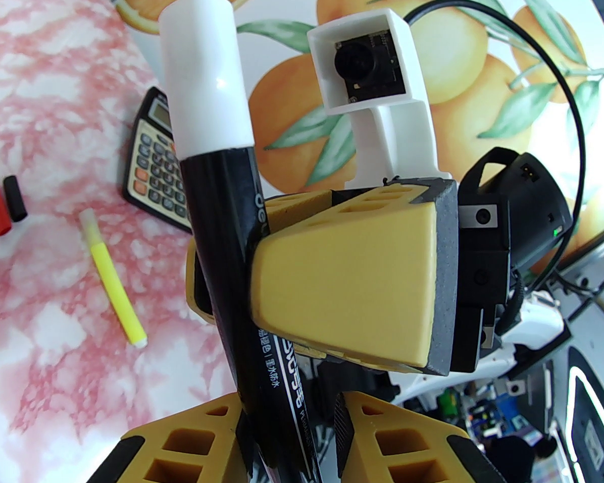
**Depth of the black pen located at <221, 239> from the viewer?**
0.06 m

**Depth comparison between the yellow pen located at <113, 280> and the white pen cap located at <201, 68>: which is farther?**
The yellow pen

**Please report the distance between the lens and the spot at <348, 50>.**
0.12 m

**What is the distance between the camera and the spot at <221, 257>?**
0.06 m

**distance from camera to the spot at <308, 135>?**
0.57 m

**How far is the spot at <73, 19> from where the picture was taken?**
0.33 m

